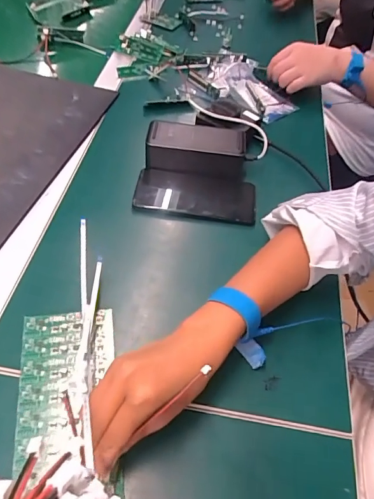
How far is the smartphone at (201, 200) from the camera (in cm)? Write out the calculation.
Edge pixels: (135, 188), (255, 204)
Physical size parallel to the image plane ≈ 15.9 cm
Size in the image = √((255 − 135)² + (204 − 188)²) = 121 px
Focal length ≈ 400 px
Depth = focal length × physical size / size in the image = 400 × 15.9 / 121 = 52.6 cm
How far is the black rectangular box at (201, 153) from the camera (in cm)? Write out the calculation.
Edge pixels: (145, 143), (245, 155)
Physical size parallel to the image plane ≈ 13.6 cm
Size in the image = √((245 − 145)² + (155 − 143)²) = 101 px
Depth = focal length × physical size / size in the image = 400 × 13.6 / 101 = 53.9 cm
